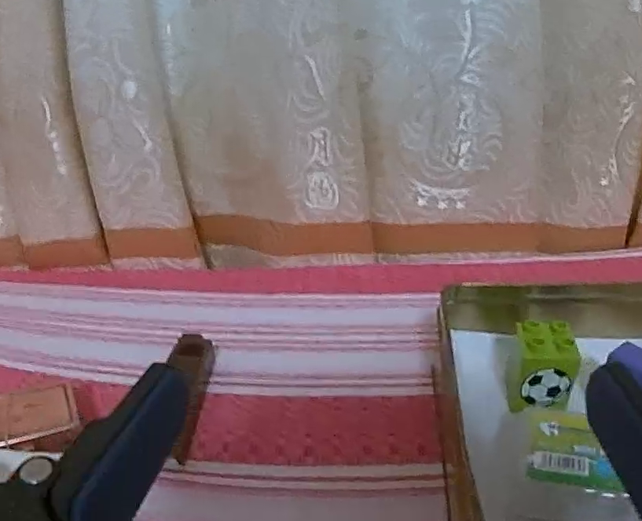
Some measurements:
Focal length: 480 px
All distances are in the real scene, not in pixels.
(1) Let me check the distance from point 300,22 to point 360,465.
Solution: As the crow flies, point 300,22 to point 360,465 is 11.7 inches.
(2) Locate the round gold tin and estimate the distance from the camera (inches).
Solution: There isn't a round gold tin in this view.
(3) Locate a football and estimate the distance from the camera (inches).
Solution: 545,366, 8.5 inches
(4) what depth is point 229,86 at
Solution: From where the picture was taken, point 229,86 is about 14.6 inches away.
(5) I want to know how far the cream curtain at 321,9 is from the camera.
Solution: Along the camera's viewing axis, the cream curtain at 321,9 is 12.6 inches out.
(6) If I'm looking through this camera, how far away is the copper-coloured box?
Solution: The copper-coloured box sits 8.3 inches from the camera.
